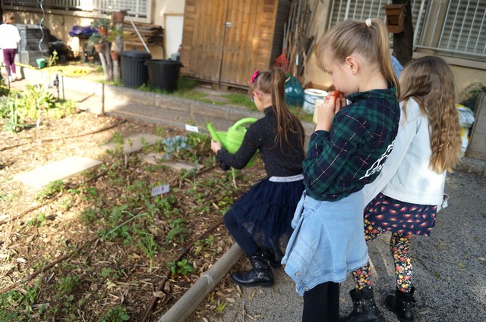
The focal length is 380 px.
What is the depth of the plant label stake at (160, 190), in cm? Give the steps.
Endpoints: (150, 192), (169, 187)
Real span ≈ 18.0 cm
Span in the image = √((169 − 150)² + (192 − 187)²) = 20 px
Depth = focal length × real span ÷ span in the image = 380 × 18.0 ÷ 20 = 342.0 cm
